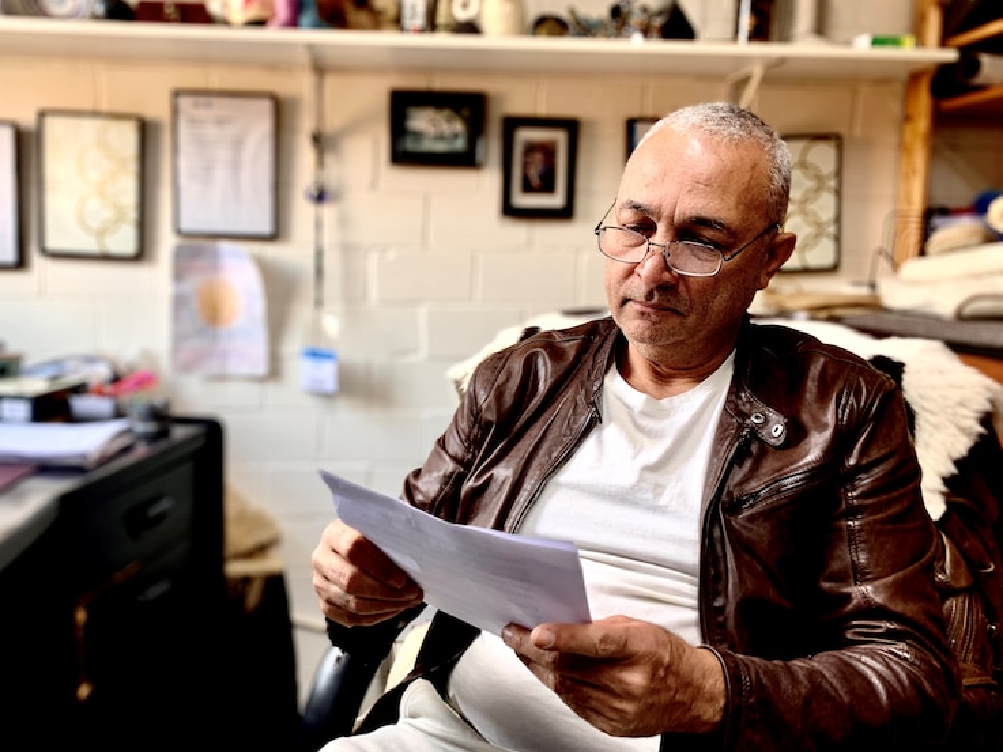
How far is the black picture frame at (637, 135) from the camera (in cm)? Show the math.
Edge pixels: (656, 117), (624, 157)
True size: about 12.6 cm
Apparent size = sqrt((656 - 624)^2 + (157 - 117)^2) = 51 px
Focal length: about 850 px
Depth = focal length * true size / apparent size = 850 * 12.6 / 51 = 210.0 cm
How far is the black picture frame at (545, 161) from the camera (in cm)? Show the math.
Edge pixels: (540, 117), (540, 218)
True size: about 24.9 cm
Apparent size = 218 - 117 = 101 px
Depth = focal length * true size / apparent size = 850 * 24.9 / 101 = 209.6 cm
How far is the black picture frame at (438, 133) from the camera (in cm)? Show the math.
Edge pixels: (389, 128), (485, 128)
True size: about 23.4 cm
Apparent size = 485 - 389 = 96 px
Depth = focal length * true size / apparent size = 850 * 23.4 / 96 = 207.2 cm
